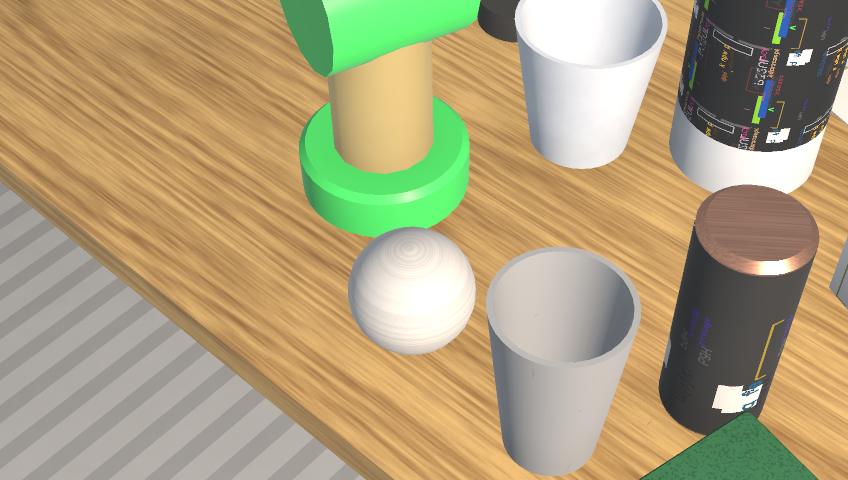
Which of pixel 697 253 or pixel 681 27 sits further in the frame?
pixel 681 27

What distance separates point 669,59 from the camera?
80.1 cm

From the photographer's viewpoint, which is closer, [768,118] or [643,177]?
[768,118]

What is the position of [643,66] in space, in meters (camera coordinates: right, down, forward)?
(0.122, -0.096, 0.672)

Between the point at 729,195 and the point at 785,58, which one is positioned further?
the point at 785,58

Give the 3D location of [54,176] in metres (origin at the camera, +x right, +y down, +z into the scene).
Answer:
(-0.225, -0.039, 0.740)

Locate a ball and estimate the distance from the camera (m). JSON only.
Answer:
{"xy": [411, 290], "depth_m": 0.599}

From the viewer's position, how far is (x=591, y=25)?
28.95 inches

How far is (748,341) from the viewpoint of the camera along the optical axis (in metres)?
0.545

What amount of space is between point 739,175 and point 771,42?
98 mm

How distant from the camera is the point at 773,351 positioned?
55.8 centimetres

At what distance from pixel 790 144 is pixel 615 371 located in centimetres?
22.6

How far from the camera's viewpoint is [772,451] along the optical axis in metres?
0.561

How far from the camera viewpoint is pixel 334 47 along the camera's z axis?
0.588 m

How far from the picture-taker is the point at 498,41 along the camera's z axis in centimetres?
81.7

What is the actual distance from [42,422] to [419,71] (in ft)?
3.376

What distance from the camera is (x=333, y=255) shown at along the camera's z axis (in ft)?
2.275

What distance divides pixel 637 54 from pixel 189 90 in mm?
288
